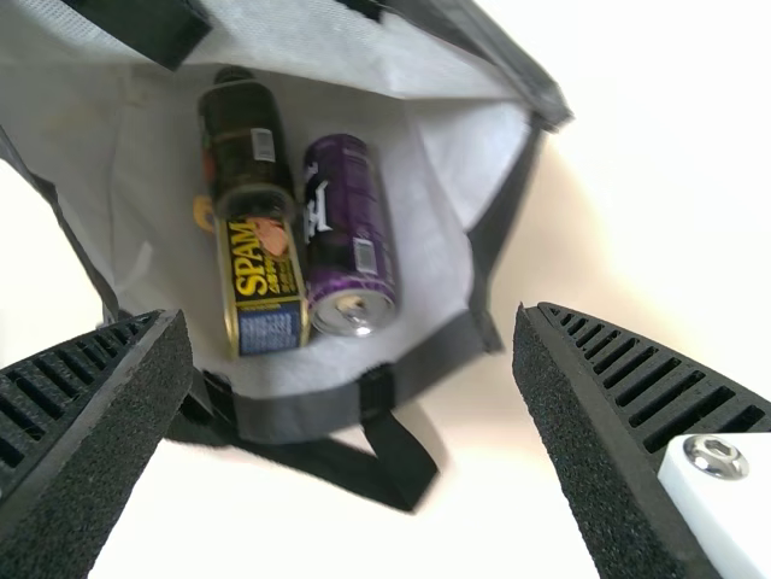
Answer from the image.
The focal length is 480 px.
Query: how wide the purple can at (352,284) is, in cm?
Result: approx. 5.5 cm
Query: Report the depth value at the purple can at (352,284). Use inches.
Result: approx. 11.3 in
